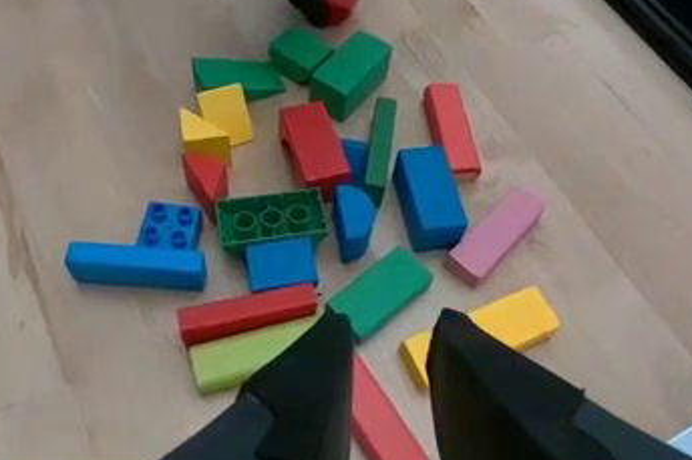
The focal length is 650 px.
Question: How much length does the stray blue block at (427, 191) have?
(1) 9.6 cm
(2) 6.5 cm
Answer: 2

Question: Can you tell whether the stray blue block at (427, 191) is broader than 4.7 cm?
(1) No
(2) Yes
Answer: 1

Question: How far does the pink bar at (489, 240) lie from the point of view of this shot?
(1) 40.2 cm
(2) 67.2 cm
(3) 24.0 cm
(4) 112.4 cm
Answer: 1

